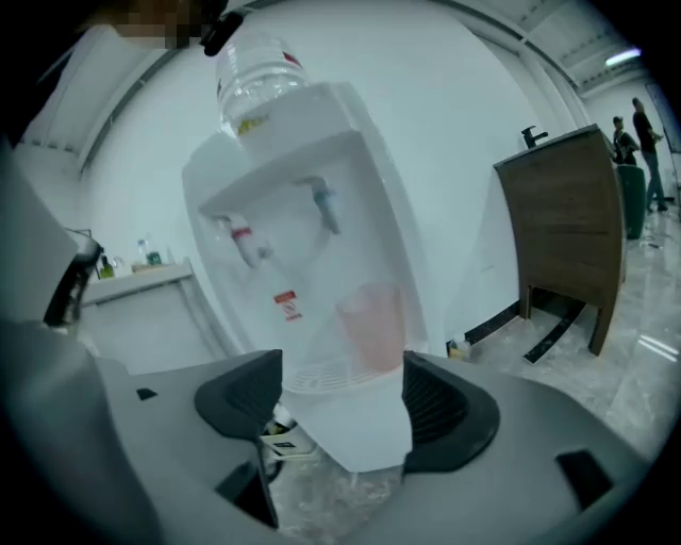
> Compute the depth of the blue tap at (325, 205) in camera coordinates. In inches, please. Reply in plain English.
I'd say 7.5 inches.
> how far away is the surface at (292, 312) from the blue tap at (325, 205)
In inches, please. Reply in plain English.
About 6.2 inches apart.
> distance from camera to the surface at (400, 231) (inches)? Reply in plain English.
Its depth is about 7.3 inches.
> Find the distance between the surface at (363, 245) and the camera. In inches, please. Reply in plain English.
Roughly 8.0 inches.
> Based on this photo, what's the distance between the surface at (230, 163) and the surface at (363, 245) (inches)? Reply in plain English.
Somewhere around 8.5 inches.
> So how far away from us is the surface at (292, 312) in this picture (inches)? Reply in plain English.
Depth: 9.1 inches.
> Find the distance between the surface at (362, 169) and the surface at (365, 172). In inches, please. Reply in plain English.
Close to 0.2 inches.
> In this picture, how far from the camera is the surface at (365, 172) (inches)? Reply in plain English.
Looks like 7.1 inches.
